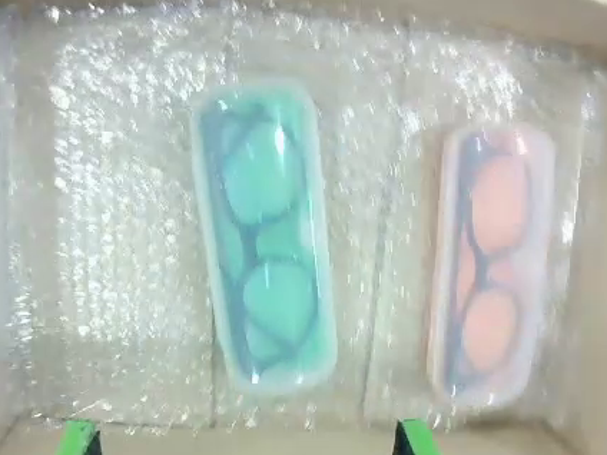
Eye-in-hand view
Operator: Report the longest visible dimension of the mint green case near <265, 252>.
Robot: That's around 16.9 centimetres.
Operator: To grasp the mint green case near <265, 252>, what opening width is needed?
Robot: 6.3 centimetres or so.
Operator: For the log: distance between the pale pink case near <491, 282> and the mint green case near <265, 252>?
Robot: I'd say 12.3 centimetres.
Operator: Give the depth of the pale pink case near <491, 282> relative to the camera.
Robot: I'd say 26.7 centimetres.
